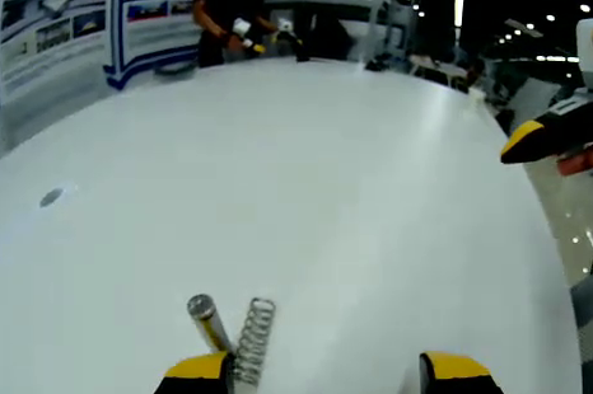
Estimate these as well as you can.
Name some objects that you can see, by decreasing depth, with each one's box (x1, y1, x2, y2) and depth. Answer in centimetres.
- plastic storage bin: [392, 5, 416, 25], 221.7 cm
- metal spring: [234, 297, 276, 385], 14.1 cm
- silver cylindrical battery: [187, 294, 233, 352], 9.4 cm

